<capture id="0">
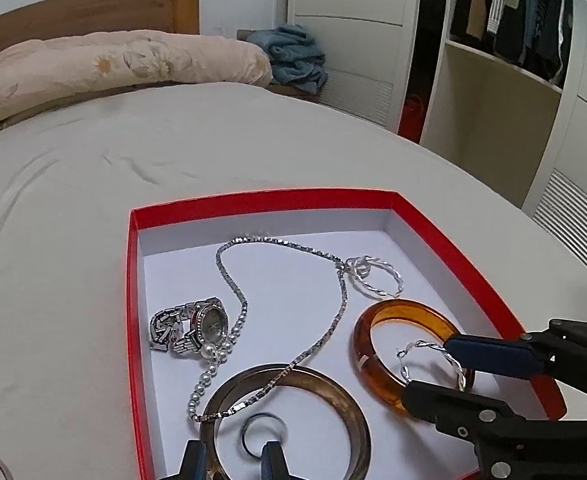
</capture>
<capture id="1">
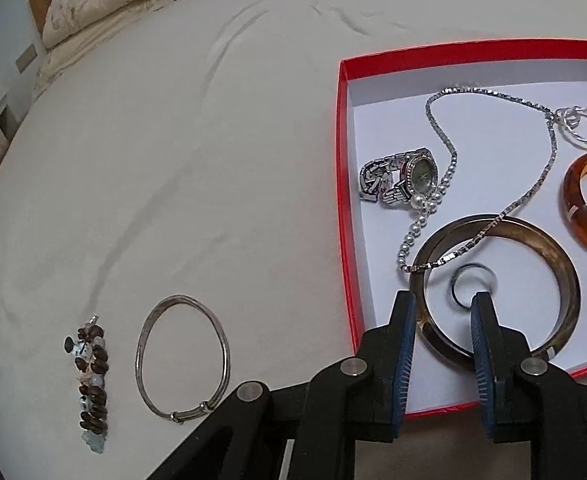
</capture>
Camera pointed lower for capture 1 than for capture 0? Yes.
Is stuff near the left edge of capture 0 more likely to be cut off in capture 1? No.
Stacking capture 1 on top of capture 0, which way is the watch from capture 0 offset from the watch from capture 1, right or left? Left.
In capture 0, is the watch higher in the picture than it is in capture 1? No.
